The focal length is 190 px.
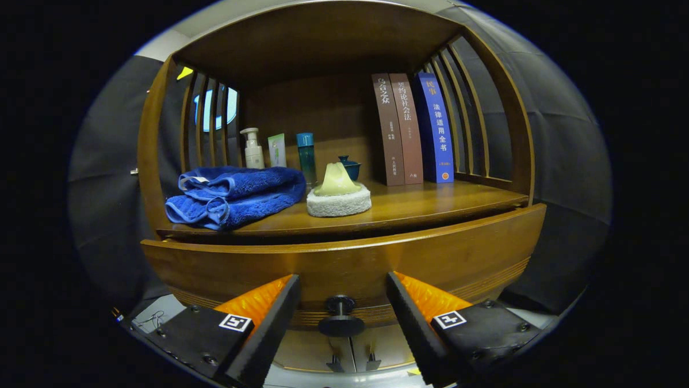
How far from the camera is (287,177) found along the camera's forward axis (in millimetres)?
272

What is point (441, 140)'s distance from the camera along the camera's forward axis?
0.310 m

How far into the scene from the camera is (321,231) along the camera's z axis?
0.163 metres

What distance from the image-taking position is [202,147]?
0.294 metres

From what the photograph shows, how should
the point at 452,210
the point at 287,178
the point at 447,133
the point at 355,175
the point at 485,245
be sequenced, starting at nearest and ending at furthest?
1. the point at 485,245
2. the point at 452,210
3. the point at 287,178
4. the point at 447,133
5. the point at 355,175

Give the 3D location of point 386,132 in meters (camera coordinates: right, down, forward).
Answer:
(0.078, -0.133, 0.329)

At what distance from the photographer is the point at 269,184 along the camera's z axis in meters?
0.235

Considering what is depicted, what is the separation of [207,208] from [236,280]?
0.086m

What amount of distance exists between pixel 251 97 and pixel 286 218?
1.665ft

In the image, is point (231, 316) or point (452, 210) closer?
point (231, 316)

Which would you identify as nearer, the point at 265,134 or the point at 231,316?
the point at 231,316

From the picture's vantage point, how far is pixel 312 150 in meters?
0.411

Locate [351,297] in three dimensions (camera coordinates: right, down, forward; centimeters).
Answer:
(0.6, 9.6, 13.2)

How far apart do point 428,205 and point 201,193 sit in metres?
0.284

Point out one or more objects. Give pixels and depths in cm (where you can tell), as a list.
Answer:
- white pump bottle (252, 150): 40.1 cm
- small pale green tube (278, 150): 40.1 cm
- folded blue towel (236, 195): 18.8 cm
- wooden cabinet (153, 160)
- tall teal bottle (306, 153): 40.7 cm
- counter (430, 205): 19.4 cm

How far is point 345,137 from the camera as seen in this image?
19.30 inches

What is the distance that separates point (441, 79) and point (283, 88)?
1.415 ft

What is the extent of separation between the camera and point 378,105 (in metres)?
0.317
